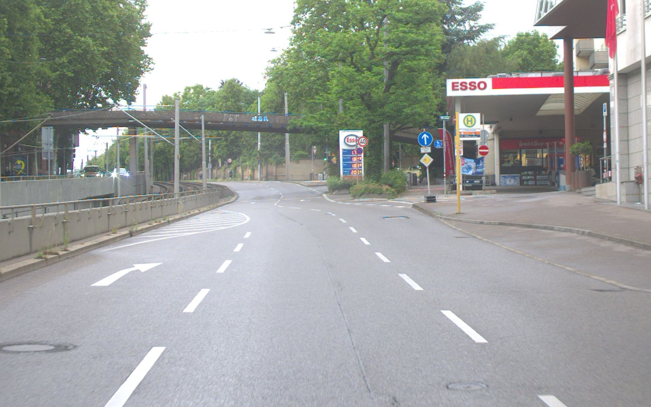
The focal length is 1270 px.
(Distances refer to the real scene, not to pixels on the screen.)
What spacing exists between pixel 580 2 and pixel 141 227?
65.9 feet

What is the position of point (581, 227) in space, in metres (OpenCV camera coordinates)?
(6.68, 0.62, 33.03)

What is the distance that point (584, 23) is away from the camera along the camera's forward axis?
50214mm

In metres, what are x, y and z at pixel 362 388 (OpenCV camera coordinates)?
(0.27, 1.35, 9.30)

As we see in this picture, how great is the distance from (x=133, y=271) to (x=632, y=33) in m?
26.4

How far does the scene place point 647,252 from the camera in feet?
83.6

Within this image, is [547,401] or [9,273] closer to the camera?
[547,401]

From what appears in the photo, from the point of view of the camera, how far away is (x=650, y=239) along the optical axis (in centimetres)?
2738

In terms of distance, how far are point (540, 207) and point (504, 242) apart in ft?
38.9

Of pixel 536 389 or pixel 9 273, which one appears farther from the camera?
pixel 9 273

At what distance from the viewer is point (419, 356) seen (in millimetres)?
11266

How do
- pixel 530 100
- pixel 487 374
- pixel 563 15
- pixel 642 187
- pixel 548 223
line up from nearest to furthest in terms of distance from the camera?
1. pixel 487 374
2. pixel 548 223
3. pixel 642 187
4. pixel 563 15
5. pixel 530 100

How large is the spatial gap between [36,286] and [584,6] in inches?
1282

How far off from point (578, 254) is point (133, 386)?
56.9ft

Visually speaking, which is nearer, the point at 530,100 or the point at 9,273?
the point at 9,273

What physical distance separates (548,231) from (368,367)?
24.1m

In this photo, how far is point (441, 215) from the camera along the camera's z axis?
143ft

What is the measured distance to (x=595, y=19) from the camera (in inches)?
1937

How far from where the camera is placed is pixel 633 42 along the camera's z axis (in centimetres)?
4229

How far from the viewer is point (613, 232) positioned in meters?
30.6

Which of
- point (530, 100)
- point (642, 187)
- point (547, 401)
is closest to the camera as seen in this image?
point (547, 401)

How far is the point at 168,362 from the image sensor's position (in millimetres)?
10687

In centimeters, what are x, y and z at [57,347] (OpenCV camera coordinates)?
(-242, 129, 1149)
